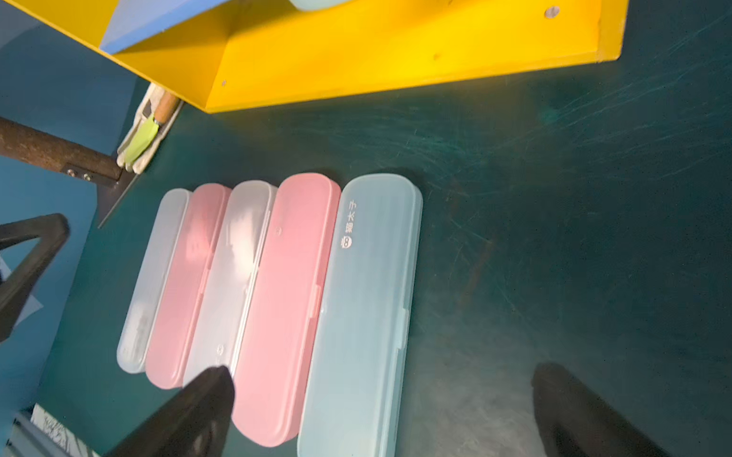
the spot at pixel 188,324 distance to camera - 0.36 m.
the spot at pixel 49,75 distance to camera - 0.61 m.
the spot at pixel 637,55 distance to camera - 0.20 m.
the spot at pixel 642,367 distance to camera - 0.17 m.
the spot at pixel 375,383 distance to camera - 0.23 m.
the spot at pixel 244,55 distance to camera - 0.45 m.
